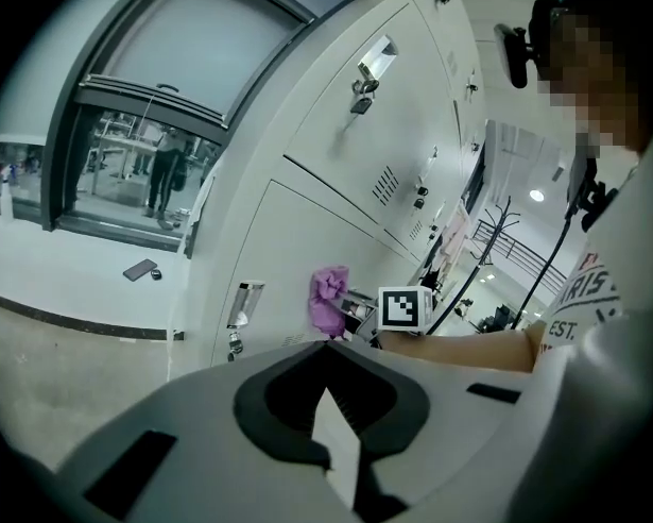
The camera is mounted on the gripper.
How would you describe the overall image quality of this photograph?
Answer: The image is somewhat soft, with wide-angle distortion and dark corners.
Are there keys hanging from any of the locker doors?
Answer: Yes, from several locks.
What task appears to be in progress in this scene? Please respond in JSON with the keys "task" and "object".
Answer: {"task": "holding a soft item with a gripping tool in front of lockers", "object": "crumpled purple item"}
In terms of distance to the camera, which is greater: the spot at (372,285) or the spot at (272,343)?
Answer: the spot at (372,285)
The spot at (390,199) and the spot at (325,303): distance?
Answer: 10.5 inches
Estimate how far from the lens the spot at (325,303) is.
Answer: 12.9 inches
